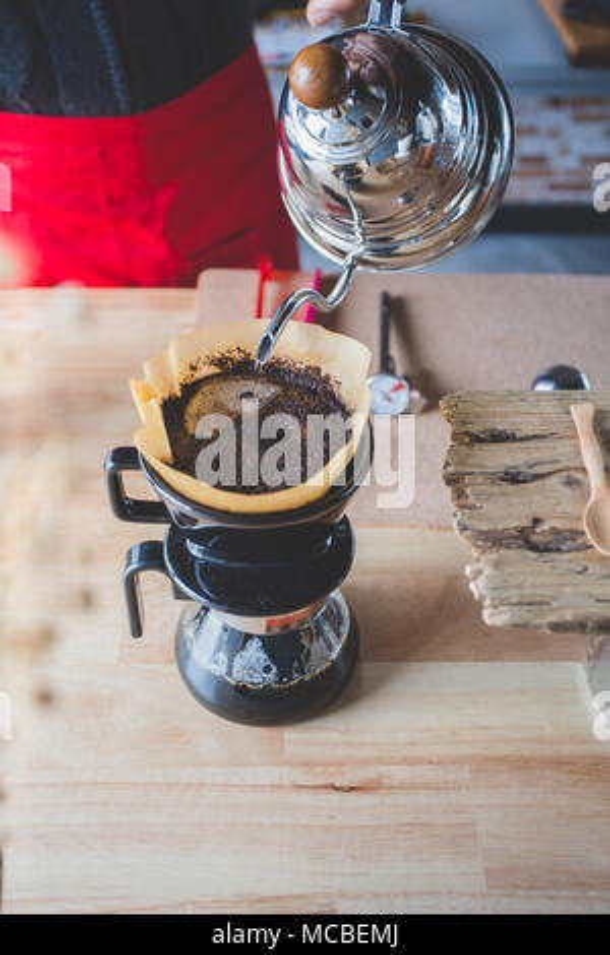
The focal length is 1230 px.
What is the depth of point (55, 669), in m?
0.79
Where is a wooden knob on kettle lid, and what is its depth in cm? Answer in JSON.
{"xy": [320, 76], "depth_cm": 62.0}
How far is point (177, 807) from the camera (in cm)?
72.6
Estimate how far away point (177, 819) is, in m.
0.72
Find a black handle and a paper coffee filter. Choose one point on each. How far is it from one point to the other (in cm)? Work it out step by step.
Black handle: at (133, 580), depth ~ 72.6 cm
Paper coffee filter: at (214, 360), depth ~ 73.7 cm
Offset across the image ~ 13.9 cm
Depth offset = 73.7 - 72.6 = 1.1 cm
Straight-line distance = sqrt(offset across the image**2 + depth offset**2) = sqrt(13.9**2 + 1.1**2) = 13.9 cm
